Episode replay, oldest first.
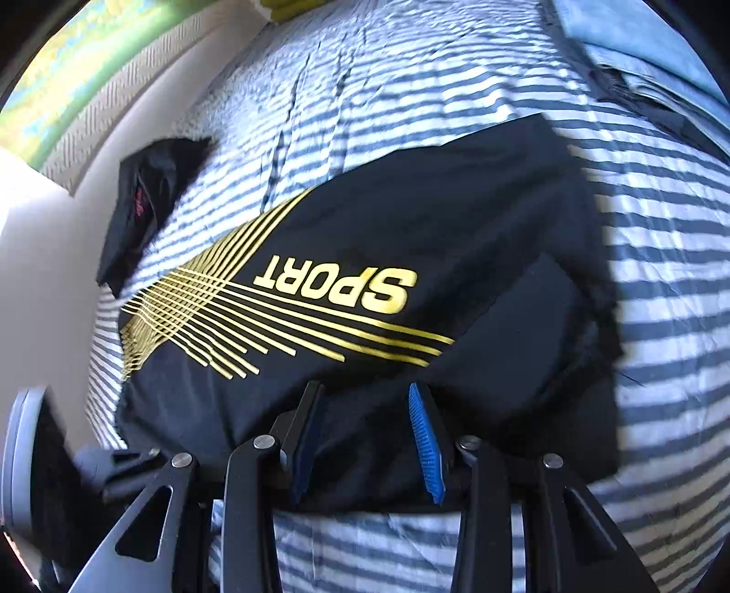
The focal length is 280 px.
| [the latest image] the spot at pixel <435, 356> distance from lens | 12.9 cm |
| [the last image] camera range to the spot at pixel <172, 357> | 21.3 cm |
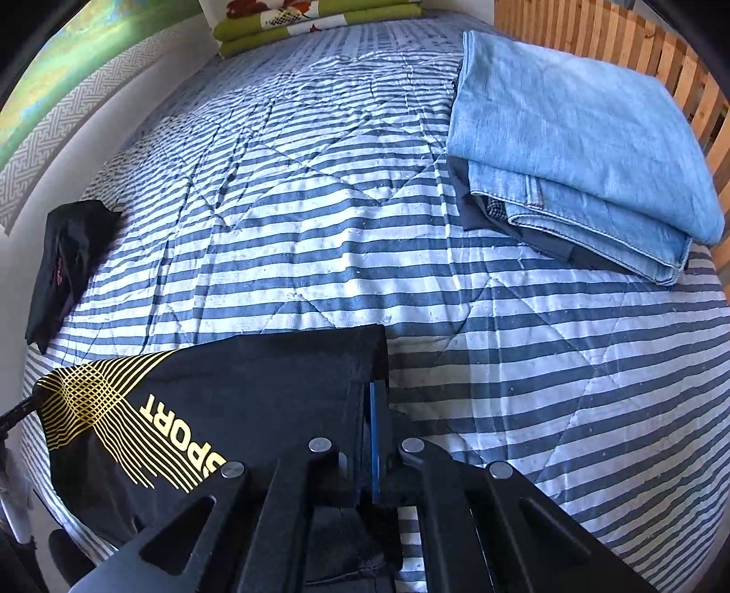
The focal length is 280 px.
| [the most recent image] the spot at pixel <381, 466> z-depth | 6.8 cm |
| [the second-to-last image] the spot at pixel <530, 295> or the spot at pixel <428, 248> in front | The spot at pixel <530, 295> |
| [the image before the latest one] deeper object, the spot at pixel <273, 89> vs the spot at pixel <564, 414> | The spot at pixel <273, 89> |
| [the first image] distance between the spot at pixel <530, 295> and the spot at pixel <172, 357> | 27.6 cm |
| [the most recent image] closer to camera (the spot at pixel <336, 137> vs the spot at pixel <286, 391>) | The spot at pixel <286, 391> |
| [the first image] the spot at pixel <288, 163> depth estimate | 22.7 cm |
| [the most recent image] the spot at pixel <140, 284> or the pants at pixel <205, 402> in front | The pants at pixel <205, 402> |
